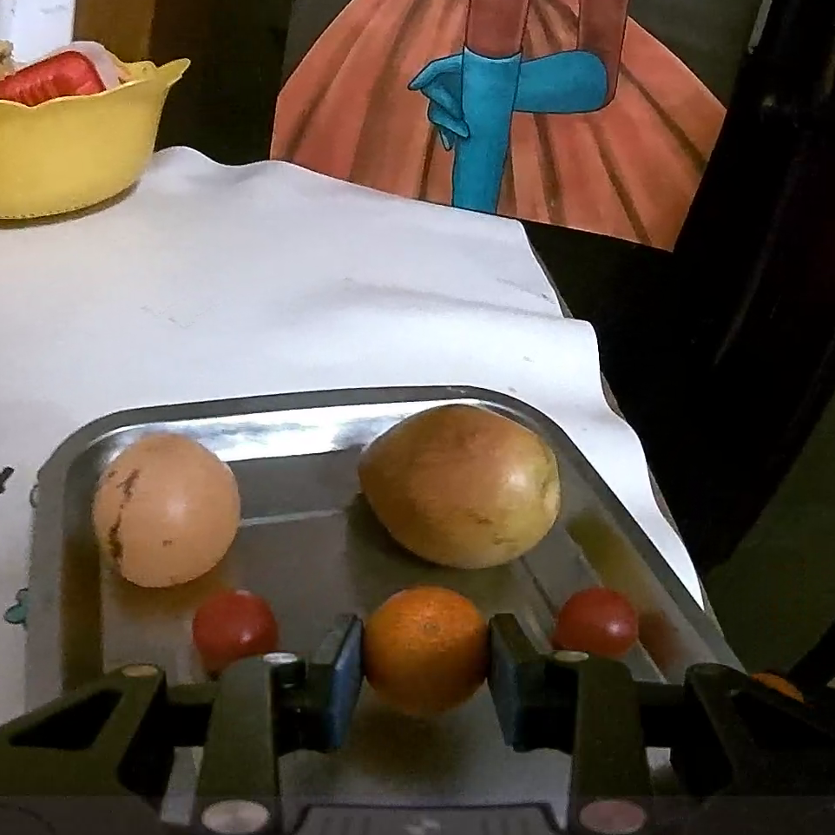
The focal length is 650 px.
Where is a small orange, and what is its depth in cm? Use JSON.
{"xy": [425, 641], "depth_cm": 14.1}
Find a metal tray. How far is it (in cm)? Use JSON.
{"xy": [314, 552], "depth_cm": 21.4}
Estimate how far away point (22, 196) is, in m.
0.345
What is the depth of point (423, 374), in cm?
31.4
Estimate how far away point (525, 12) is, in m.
0.640
